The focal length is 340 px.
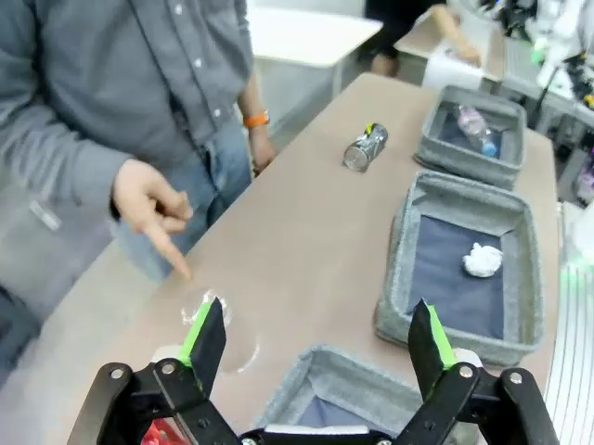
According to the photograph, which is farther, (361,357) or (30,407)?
(30,407)

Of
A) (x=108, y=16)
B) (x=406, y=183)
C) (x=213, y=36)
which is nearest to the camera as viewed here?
(x=108, y=16)

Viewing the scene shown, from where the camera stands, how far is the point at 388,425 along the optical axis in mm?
354

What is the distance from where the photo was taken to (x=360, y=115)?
0.898 meters

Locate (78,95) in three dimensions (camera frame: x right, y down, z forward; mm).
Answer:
(-317, -197, 397)

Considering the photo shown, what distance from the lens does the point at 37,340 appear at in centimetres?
132.5

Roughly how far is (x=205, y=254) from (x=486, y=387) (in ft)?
1.740

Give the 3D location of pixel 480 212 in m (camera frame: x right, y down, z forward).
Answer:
(0.345, -0.031, 0.559)

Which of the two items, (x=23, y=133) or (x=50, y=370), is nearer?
(x=23, y=133)

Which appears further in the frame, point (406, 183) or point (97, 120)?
point (406, 183)

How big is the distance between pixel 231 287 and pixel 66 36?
0.459 metres

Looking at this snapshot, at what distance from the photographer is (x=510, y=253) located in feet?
1.717

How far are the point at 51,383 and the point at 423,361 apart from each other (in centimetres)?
174.0

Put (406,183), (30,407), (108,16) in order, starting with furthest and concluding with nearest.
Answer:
(30,407) > (406,183) > (108,16)

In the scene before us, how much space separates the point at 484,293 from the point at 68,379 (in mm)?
1653

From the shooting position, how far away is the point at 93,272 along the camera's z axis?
163.9 centimetres

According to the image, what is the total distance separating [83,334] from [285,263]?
1392 mm

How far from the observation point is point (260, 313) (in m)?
0.490

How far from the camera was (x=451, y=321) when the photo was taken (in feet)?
1.512

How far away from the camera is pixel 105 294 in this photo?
1539 millimetres

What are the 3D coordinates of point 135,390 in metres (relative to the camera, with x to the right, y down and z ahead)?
(-0.049, 0.049, 0.087)

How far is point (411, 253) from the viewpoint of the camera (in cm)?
55.2

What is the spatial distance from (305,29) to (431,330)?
1491 mm
